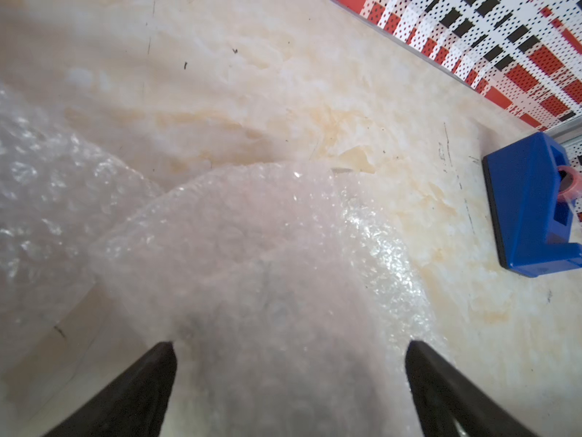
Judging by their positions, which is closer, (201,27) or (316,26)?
(201,27)

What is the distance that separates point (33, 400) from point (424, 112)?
1.325 ft

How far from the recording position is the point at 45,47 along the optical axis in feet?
0.47

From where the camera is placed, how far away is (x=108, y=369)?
119 mm

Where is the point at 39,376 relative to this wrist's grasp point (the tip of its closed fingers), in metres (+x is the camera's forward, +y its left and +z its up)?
(0.012, 0.111, -0.016)

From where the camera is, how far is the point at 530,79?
440 millimetres

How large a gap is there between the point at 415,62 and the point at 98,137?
383 millimetres

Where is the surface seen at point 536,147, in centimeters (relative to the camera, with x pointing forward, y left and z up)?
(29.4, -29.2, 7.9)

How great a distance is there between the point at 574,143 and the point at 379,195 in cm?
61.1

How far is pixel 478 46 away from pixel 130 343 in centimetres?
57.3

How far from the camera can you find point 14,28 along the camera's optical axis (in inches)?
5.40

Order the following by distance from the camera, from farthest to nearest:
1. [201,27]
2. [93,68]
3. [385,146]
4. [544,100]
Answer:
[544,100]
[385,146]
[201,27]
[93,68]

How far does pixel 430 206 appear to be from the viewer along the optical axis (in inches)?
10.47

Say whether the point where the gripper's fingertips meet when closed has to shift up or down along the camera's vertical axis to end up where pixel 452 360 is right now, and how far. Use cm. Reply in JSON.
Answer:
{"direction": "down", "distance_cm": 6.8}

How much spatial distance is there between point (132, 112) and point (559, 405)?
48.7cm

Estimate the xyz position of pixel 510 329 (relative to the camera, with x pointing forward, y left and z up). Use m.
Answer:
(0.271, -0.240, -0.114)

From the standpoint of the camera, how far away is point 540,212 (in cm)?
27.7

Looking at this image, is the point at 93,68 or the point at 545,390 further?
the point at 545,390

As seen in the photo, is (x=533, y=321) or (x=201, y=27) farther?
(x=533, y=321)

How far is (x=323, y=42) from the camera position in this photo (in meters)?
0.26

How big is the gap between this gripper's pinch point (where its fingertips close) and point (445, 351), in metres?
0.19

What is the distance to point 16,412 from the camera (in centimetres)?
10.2

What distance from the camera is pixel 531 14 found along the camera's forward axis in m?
0.35

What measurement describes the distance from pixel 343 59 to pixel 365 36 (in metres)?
0.07

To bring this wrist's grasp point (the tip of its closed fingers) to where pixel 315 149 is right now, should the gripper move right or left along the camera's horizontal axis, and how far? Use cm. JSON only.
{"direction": "right", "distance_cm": 2.2}

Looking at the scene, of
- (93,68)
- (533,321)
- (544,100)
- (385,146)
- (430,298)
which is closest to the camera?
(93,68)

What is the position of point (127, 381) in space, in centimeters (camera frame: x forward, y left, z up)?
(7.4, 5.0, -4.6)
